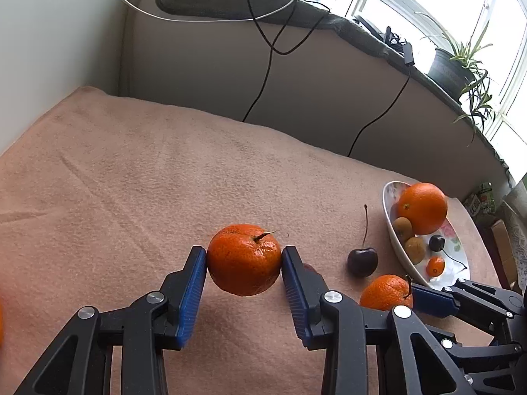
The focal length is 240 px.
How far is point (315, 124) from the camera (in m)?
0.441
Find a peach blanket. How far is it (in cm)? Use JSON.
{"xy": [133, 182], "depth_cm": 18.4}
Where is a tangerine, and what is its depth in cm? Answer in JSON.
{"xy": [244, 258], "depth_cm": 10.8}
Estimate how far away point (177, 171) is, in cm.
20.7
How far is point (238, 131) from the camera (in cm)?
27.9
